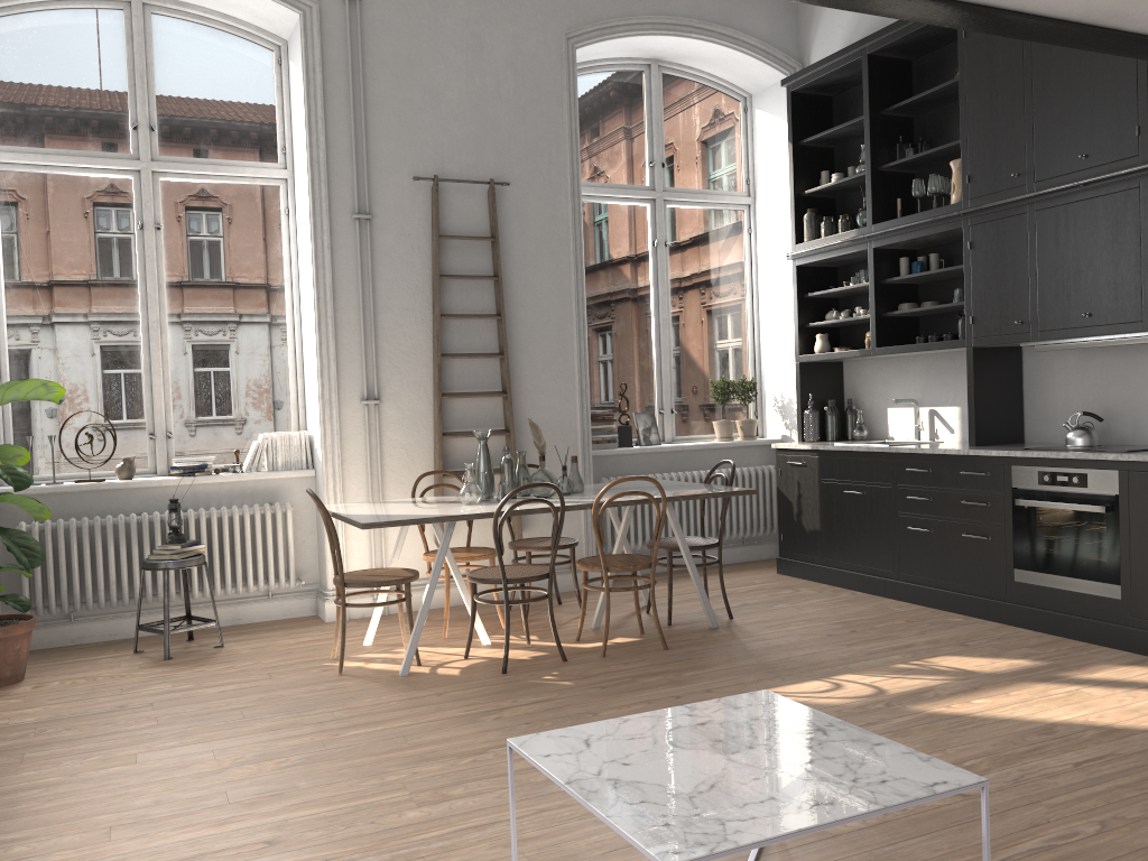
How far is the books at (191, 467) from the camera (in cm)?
615.6
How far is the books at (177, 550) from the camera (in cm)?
562.3
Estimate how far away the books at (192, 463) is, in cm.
614.6
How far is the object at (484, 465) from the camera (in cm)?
557.9
